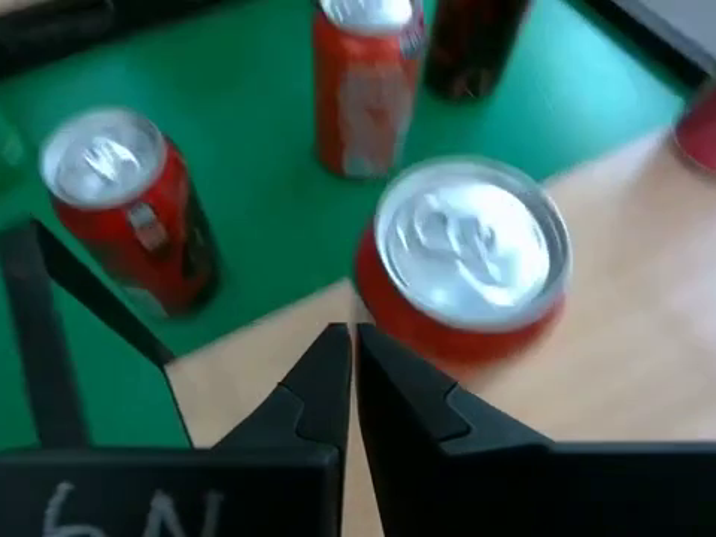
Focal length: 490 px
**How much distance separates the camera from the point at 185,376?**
238 millimetres

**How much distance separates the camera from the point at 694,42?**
417 millimetres

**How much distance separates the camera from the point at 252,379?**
240 millimetres

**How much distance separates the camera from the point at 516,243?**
151 millimetres

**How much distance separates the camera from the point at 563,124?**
387 millimetres

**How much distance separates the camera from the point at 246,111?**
384 millimetres

